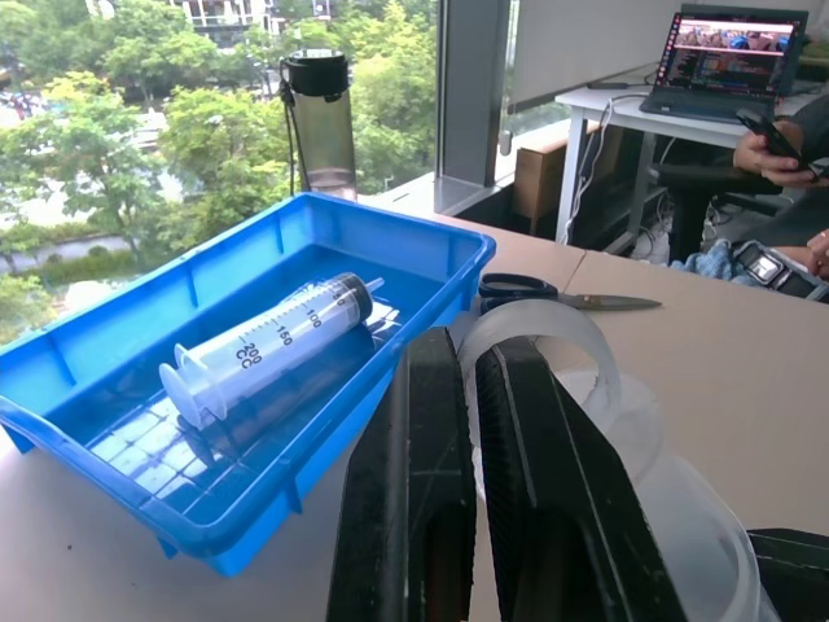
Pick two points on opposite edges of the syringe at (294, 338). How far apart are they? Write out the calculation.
True span ~ 17.4 cm
Edges: (170, 396), (372, 303)
Span in the image = sqrt((372 - 170)**2 + (396 - 303)**2) = 222 px
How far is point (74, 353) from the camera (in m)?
0.375
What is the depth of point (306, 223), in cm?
57.7
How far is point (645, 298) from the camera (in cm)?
49.3
